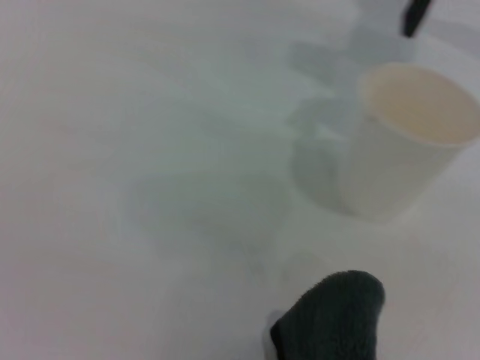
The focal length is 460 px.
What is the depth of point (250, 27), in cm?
43.0
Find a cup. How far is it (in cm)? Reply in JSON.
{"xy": [401, 142], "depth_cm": 22.6}
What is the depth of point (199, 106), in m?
0.343
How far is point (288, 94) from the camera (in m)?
0.369
